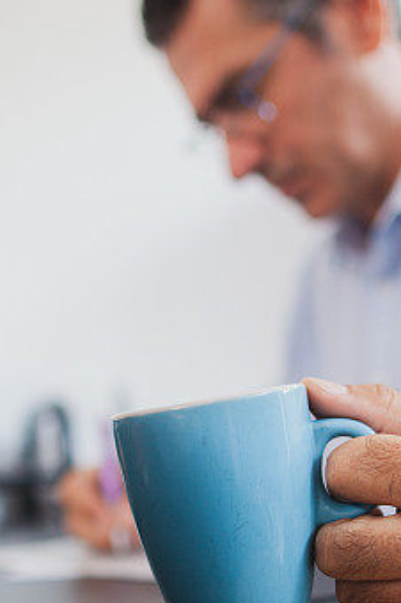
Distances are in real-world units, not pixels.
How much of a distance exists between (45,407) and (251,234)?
62cm

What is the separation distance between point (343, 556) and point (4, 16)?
75.3 inches

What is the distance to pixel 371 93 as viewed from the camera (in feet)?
4.08

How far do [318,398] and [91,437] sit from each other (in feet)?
5.42

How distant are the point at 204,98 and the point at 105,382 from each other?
3.06 feet

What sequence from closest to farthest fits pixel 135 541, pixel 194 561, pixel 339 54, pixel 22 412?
pixel 194 561, pixel 135 541, pixel 339 54, pixel 22 412

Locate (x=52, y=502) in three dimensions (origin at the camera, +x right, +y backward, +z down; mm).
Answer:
(-284, -1750, 386)

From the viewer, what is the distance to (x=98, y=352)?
2.07 metres

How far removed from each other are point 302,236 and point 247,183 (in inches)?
7.0

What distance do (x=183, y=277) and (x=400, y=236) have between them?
3.22 feet

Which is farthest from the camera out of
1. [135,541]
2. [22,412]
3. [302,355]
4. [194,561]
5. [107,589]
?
[22,412]

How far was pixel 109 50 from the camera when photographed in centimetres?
215

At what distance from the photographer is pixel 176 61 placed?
4.31 feet

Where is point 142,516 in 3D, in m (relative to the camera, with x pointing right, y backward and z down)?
(-0.03, -0.41, 0.10)

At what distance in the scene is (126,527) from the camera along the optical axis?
39.9 inches

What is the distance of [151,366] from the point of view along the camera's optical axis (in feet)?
6.87

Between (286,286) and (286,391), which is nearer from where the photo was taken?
(286,391)

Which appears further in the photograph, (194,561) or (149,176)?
(149,176)

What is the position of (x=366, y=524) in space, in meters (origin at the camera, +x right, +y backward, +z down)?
(0.08, -0.42, 0.11)

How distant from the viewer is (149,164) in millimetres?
2149

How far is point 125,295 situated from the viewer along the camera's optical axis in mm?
2099

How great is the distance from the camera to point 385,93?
4.11ft

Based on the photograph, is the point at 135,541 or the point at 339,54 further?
the point at 339,54
